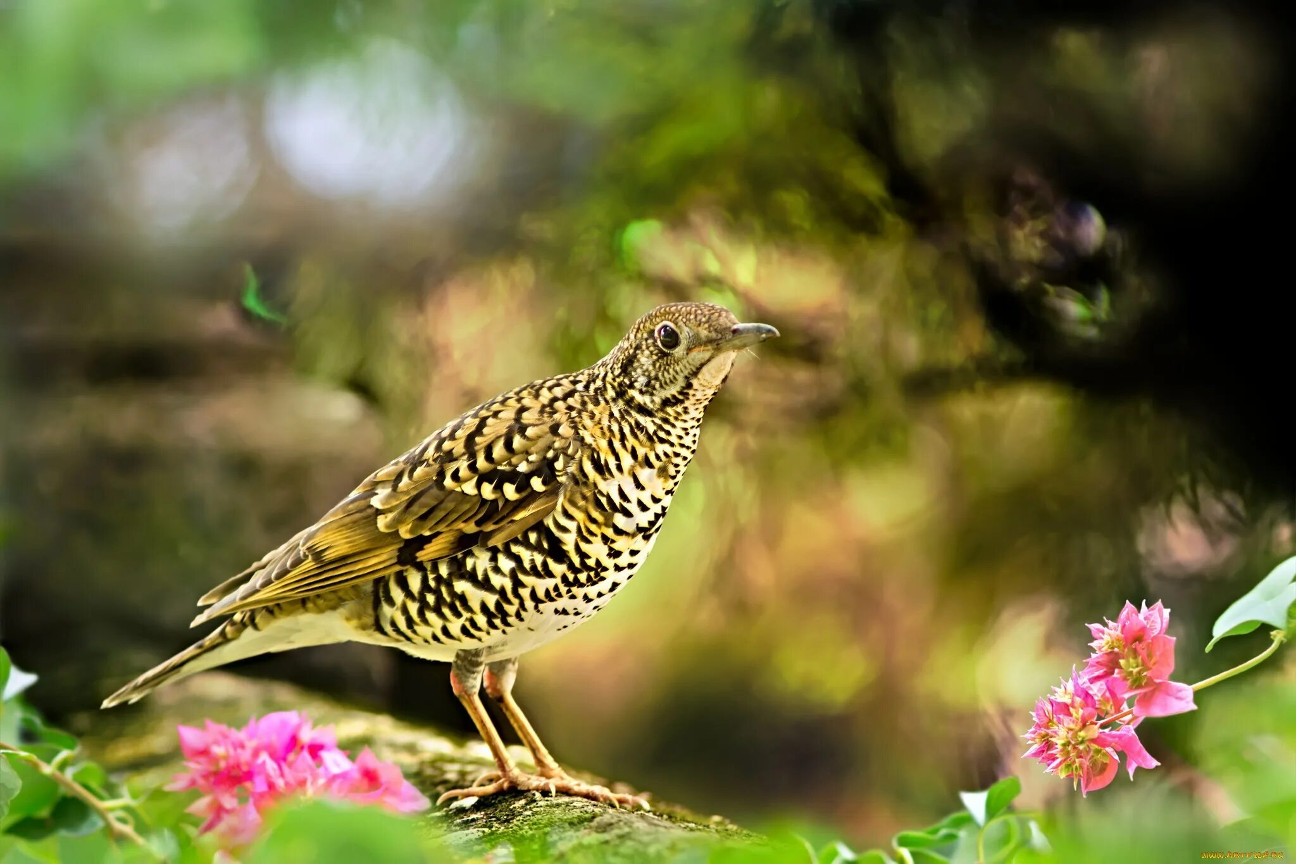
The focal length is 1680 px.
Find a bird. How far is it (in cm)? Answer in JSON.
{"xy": [493, 535], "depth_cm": 55.1}
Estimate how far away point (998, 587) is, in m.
0.711
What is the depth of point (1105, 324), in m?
0.701
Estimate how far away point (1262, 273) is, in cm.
69.2
